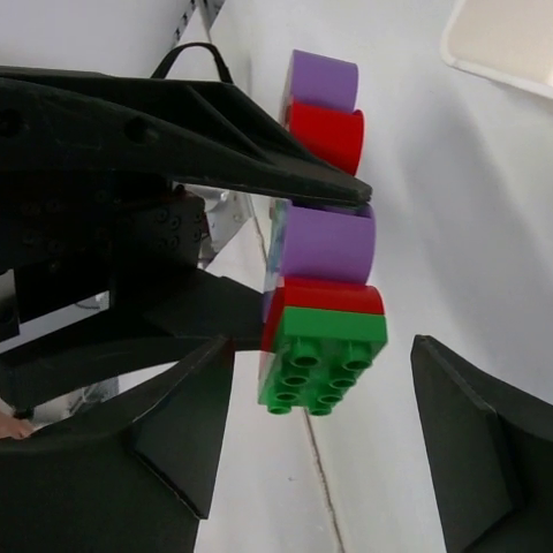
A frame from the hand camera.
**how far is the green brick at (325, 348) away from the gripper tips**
0.4 inches.

